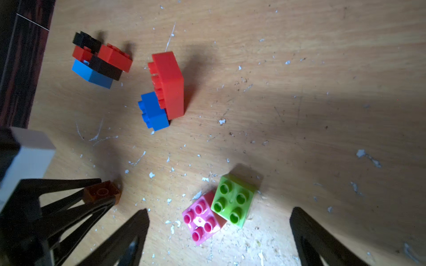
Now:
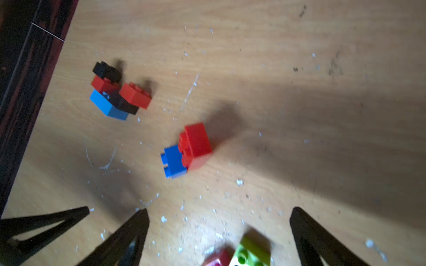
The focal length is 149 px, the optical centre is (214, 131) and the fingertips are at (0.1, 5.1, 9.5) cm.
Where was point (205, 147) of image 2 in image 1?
[176, 73]
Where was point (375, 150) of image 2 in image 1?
[363, 53]
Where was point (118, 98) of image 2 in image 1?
[97, 60]
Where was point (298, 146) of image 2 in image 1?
[280, 69]
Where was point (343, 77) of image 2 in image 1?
out of view
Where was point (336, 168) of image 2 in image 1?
[321, 83]
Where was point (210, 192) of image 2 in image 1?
[193, 138]
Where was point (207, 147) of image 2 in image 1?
[178, 73]
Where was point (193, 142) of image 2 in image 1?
[161, 70]
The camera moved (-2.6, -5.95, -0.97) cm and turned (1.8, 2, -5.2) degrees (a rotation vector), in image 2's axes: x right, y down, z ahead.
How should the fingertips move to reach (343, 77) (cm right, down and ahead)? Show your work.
In image 1: out of view, so can't triangulate
Depth by eye ≈ 15.3 cm
Right of the camera ≈ 13.2 cm
Down from the camera ≈ -5.2 cm
From the fingertips = (right, down, depth) - fingertips = (13.2, -5.2, 15.3) - (0.1, 5.1, 9.5) = (13.1, -10.3, 5.8) cm
Between the fingers? no
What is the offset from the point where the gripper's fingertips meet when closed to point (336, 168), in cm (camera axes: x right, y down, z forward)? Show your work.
In image 1: (321, 83)
Lens distortion: small
Without the rotation = (321, 83) rotated by (-1.8, -2, 5.2) degrees = (316, 99)
Shift in y = 99 - 168 = -69 px
Pixels from centre = 99 - 131 = -32 px
Depth = (focal length × move down - pixels from centre × move ahead) / shift = (149 × (-5.95) - (-32) × (-0.97)) / (-69) = (-886.55 - 31.04) / (-69) = -917.59 / (-69) = 13.3 cm
Right of the camera ≈ 10.9 cm
Down from the camera ≈ 3.1 cm
From the fingertips = (right, down, depth) - fingertips = (10.9, 3.1, 13.3) - (0.1, 5.1, 9.5) = (10.8, -2.0, 3.8) cm
Between the fingers? no
